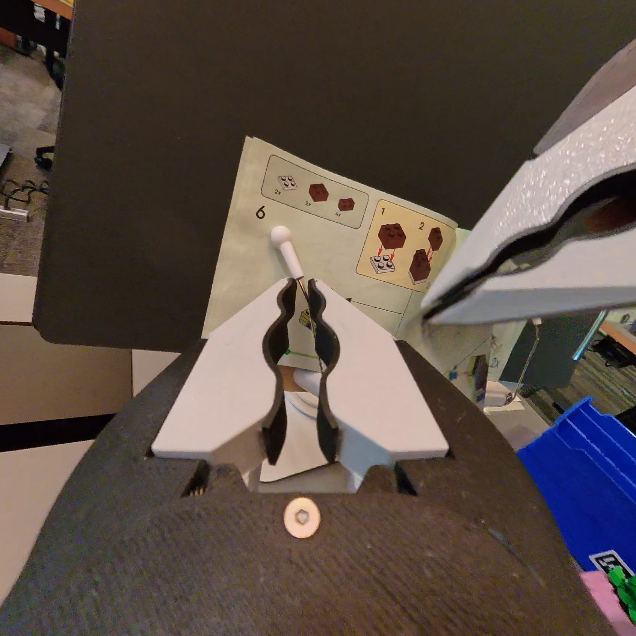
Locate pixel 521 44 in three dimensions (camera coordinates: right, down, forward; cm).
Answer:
(10.5, -14.2, 15.8)

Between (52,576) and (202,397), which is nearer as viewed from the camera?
(52,576)

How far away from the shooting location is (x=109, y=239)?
4.34 inches

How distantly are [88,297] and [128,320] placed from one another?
0.016 meters

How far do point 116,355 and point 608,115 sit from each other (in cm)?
34.4

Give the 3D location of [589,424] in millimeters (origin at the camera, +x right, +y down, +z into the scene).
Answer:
(438, 173, 511)

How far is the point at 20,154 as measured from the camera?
1.464 m

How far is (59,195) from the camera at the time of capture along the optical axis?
3.94 inches

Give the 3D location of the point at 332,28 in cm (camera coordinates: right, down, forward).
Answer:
(0.5, -11.6, 11.9)

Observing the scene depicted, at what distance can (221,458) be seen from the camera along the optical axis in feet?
0.208

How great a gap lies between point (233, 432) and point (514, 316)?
0.324 feet

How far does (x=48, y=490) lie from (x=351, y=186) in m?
0.259

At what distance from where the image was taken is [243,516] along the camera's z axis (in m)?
0.050

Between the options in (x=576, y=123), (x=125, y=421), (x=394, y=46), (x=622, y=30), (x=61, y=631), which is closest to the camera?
(x=61, y=631)

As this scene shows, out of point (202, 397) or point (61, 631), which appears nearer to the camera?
point (61, 631)

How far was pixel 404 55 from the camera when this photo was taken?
0.441 feet

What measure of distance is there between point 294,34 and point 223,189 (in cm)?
6.4

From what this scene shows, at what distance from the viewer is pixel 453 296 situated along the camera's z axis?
116 mm

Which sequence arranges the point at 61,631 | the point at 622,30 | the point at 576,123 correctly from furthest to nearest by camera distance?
the point at 622,30 > the point at 576,123 > the point at 61,631

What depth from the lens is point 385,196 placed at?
0.153m

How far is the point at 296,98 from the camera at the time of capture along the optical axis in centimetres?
12.3

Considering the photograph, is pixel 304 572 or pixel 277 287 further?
pixel 277 287

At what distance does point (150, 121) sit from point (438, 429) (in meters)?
0.134
